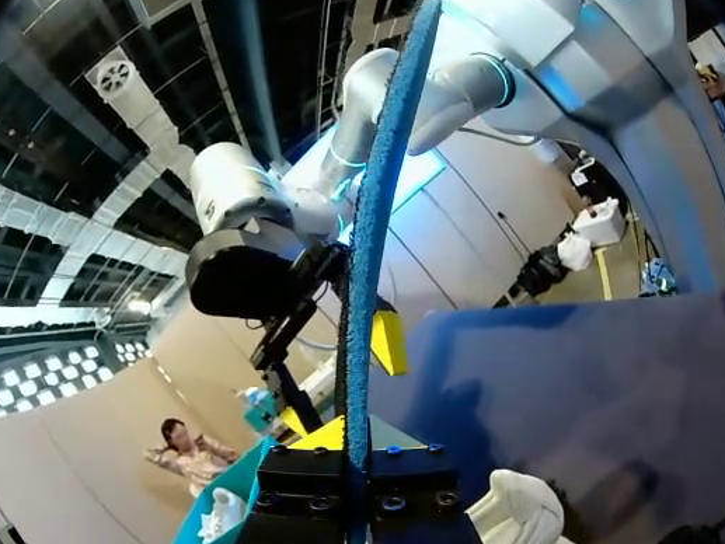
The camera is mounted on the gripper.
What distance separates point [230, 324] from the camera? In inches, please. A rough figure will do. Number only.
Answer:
89
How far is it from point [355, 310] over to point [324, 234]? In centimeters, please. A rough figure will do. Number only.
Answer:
38
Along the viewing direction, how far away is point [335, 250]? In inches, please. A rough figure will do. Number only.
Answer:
8
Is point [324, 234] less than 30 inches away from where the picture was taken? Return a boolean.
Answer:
true
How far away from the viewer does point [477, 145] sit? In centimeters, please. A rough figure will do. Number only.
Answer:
236
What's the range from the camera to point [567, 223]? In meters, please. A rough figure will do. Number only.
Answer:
2.37
